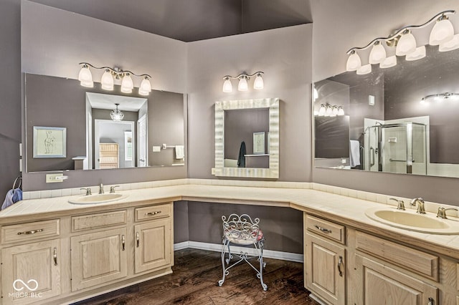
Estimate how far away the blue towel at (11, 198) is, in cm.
212.3
